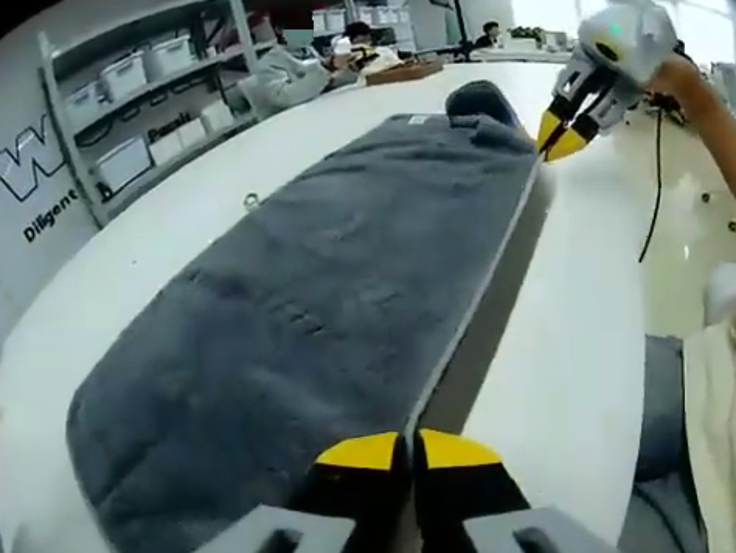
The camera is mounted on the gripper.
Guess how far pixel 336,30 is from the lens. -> That's 9.0 feet.
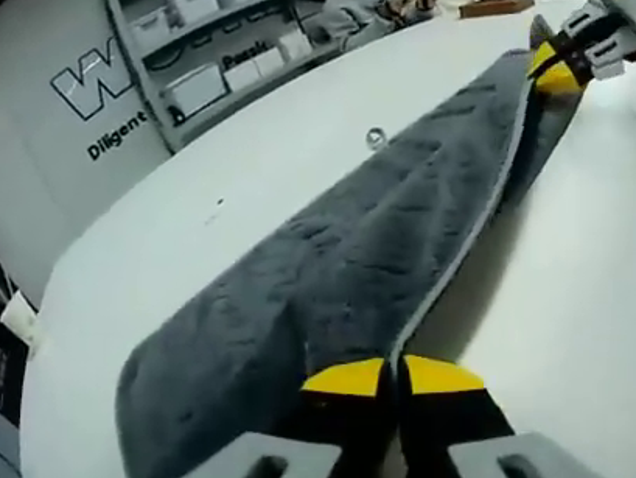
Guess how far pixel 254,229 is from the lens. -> That's 1.0 feet.
